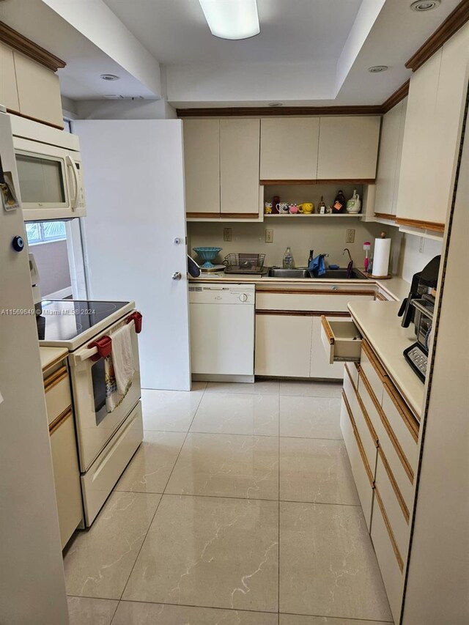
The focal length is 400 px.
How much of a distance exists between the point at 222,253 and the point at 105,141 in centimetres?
133

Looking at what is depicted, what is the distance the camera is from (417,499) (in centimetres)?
111

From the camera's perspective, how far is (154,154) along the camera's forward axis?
9.11 feet

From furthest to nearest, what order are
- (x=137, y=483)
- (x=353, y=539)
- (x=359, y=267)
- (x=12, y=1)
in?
(x=359, y=267) > (x=137, y=483) > (x=353, y=539) > (x=12, y=1)

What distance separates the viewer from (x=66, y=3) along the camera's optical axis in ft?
5.08

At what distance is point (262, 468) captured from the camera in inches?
89.3

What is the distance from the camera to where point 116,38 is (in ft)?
6.65

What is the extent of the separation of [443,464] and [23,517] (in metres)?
1.07

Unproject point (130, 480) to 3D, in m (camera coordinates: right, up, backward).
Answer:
(-0.57, -0.92, -2.19)

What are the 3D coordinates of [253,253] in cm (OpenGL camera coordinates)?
(17, 52, -355)

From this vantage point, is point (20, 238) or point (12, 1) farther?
point (12, 1)

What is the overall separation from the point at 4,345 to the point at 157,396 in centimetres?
225

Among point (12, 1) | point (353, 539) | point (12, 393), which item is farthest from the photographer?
point (353, 539)

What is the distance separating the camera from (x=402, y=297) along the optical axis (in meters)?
2.57

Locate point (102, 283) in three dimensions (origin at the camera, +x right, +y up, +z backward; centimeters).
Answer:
(-101, 22, -305)

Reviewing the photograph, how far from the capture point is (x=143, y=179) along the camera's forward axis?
2.83 metres

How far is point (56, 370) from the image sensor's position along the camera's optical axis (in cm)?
158

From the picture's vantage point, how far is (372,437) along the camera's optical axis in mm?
1705

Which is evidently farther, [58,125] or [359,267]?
[359,267]

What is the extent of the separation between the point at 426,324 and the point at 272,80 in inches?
83.8

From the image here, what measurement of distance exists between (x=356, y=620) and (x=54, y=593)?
1048 mm

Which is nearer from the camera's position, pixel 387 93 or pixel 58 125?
pixel 58 125

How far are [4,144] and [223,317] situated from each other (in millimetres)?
2304
